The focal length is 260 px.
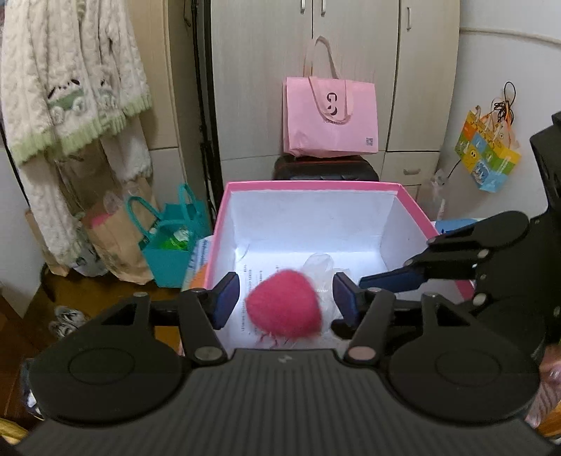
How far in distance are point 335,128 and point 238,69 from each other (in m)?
0.39

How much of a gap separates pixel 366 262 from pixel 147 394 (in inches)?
12.90

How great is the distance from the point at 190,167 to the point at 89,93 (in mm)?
613

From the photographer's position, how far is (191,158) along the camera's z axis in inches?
43.50

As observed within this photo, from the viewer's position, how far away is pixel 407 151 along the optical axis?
1.09 metres

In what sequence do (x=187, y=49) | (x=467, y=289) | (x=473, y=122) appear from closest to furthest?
(x=467, y=289), (x=473, y=122), (x=187, y=49)

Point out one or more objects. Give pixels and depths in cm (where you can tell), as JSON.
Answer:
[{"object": "pink fluffy ball", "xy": [284, 305]}, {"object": "pink box", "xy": [414, 210], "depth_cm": 26.1}, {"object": "black case", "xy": [325, 168], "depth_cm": 85.6}, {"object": "pink paper bag", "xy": [329, 116], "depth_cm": 81.3}]

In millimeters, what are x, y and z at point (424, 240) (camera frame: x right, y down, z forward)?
(144, 25, 240)

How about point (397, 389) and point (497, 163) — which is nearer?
point (397, 389)

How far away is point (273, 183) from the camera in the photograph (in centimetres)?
28.7

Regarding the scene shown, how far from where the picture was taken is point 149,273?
2.934 feet

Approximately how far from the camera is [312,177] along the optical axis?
83.8cm

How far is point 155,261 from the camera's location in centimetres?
80.0

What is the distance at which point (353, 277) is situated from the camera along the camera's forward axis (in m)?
0.32

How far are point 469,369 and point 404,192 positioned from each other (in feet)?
0.86

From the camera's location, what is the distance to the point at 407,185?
1209 millimetres

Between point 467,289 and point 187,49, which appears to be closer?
point 467,289

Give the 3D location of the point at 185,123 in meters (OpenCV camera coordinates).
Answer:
(-0.417, -0.395, 1.010)
